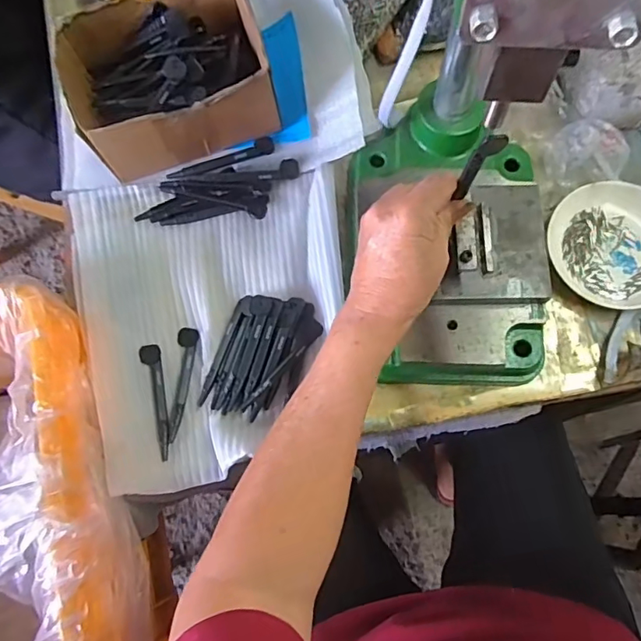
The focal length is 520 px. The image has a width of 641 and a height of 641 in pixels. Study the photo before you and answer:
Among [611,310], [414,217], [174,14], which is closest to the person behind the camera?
[414,217]

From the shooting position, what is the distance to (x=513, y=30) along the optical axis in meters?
0.23

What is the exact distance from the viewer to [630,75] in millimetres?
455

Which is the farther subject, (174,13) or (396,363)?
(174,13)

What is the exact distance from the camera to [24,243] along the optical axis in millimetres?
1086

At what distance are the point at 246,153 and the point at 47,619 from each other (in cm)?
40.1

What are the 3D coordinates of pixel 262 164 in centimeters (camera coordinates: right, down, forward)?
(-5.1, -13.7, 49.4)

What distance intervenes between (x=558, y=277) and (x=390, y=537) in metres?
0.59

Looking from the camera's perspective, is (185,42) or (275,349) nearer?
(275,349)

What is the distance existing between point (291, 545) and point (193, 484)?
0.478 feet

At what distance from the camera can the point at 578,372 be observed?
43.0 centimetres

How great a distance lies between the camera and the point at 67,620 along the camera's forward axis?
1.152 feet

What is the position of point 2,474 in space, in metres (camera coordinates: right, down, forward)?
(-0.256, 0.126, 0.425)

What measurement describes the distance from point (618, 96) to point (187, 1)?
384mm

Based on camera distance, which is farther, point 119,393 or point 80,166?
point 80,166

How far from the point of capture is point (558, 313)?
1.467ft

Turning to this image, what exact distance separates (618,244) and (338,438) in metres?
0.33

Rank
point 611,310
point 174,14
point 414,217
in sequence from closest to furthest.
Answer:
point 414,217 < point 611,310 < point 174,14

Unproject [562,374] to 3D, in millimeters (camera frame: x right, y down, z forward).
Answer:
(207, 46, 431)

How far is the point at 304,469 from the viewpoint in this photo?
11.83 inches

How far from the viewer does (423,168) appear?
46.7 centimetres

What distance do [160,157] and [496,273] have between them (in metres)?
0.30

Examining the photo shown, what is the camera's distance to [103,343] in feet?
1.46
